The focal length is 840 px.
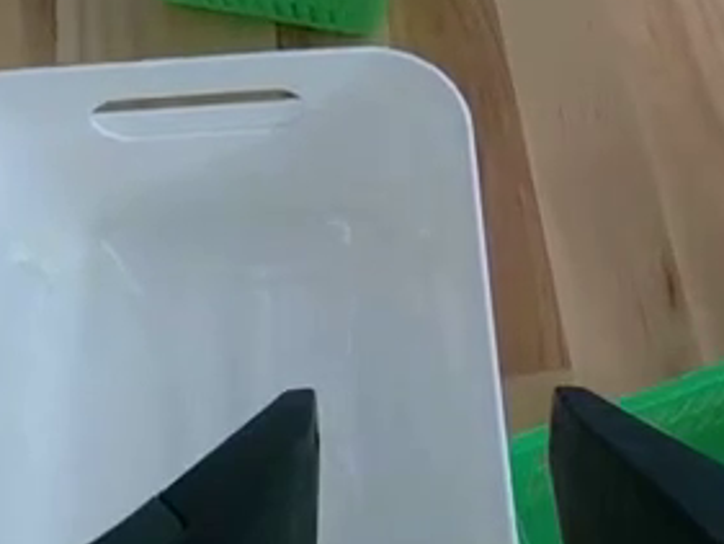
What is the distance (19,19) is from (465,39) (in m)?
0.180

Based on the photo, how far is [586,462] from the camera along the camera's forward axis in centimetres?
9.1

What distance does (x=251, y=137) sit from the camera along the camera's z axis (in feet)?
0.818

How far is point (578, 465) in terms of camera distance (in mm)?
94

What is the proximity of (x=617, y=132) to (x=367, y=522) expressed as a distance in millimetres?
169

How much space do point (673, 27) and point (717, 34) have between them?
0.017 metres

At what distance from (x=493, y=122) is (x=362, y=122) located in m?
0.084

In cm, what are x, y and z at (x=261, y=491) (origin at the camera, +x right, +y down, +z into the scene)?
(-0.9, 2.0, 7.4)

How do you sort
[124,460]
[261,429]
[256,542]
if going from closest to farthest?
[256,542] < [261,429] < [124,460]

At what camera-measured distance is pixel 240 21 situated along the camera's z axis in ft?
1.091

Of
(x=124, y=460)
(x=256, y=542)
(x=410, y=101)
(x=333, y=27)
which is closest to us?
(x=256, y=542)

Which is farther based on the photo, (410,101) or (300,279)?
(300,279)

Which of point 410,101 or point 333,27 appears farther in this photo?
point 333,27

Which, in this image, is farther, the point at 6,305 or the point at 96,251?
the point at 96,251

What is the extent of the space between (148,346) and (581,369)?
148 millimetres

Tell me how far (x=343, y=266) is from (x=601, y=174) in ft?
0.334

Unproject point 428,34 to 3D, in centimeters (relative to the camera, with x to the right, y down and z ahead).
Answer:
(2.7, -9.3, 32.9)

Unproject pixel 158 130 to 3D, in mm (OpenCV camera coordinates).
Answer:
(-59, -41, 244)

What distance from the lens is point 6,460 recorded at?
0.250m

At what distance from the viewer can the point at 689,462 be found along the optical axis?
8.2cm

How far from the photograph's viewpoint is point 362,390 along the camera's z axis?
27.8cm

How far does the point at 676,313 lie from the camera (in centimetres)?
28.8

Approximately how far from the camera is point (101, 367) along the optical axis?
0.932 ft
